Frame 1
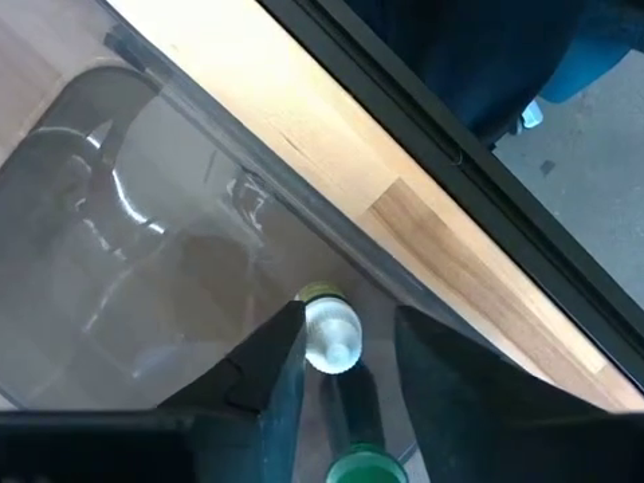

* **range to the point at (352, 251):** 153 millimetres
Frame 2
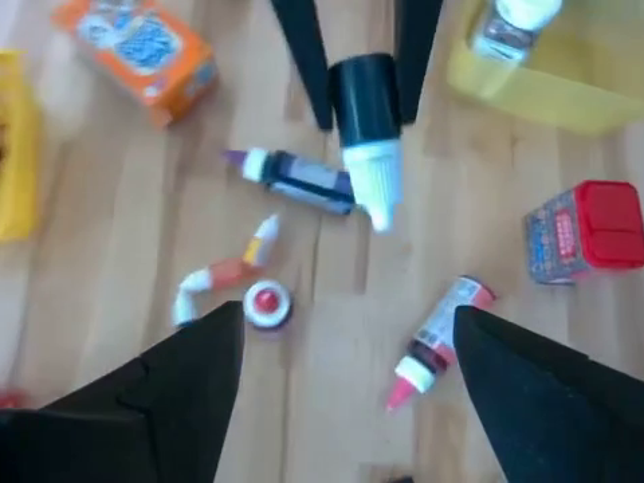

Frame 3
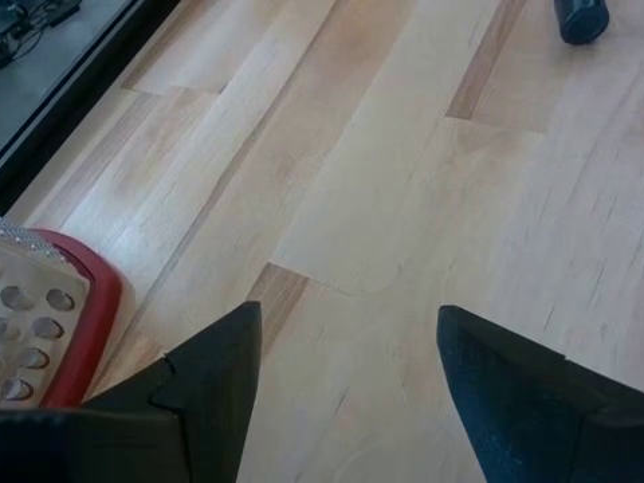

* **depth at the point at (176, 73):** 281 millimetres
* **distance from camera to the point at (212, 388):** 70 millimetres
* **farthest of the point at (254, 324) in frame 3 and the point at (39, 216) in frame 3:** the point at (39, 216) in frame 3
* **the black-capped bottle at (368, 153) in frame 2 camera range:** 121 millimetres
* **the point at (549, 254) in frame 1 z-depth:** 155 millimetres
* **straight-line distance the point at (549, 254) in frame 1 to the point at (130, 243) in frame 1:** 148 millimetres
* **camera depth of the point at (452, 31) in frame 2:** 443 millimetres
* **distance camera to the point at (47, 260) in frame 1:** 151 millimetres
